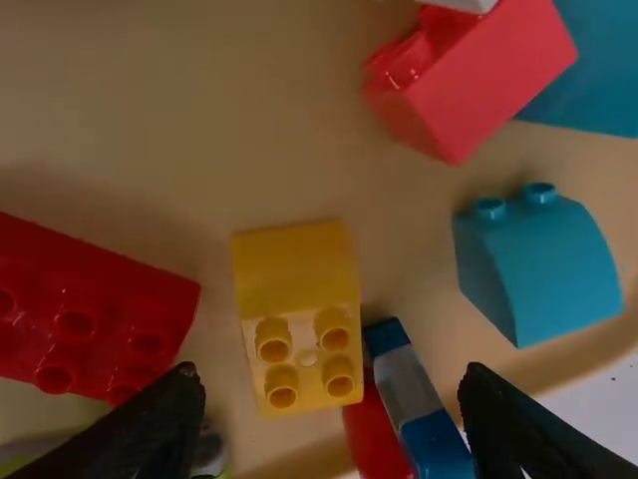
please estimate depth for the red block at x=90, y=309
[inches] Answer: 3.6in
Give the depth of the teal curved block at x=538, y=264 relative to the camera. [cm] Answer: 10.4cm
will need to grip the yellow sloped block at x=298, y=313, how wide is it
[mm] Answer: 31mm
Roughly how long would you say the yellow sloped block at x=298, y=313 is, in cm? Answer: 5.3cm
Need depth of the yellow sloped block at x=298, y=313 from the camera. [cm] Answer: 9.9cm
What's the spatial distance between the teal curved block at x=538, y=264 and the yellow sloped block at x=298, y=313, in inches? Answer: 2.6in
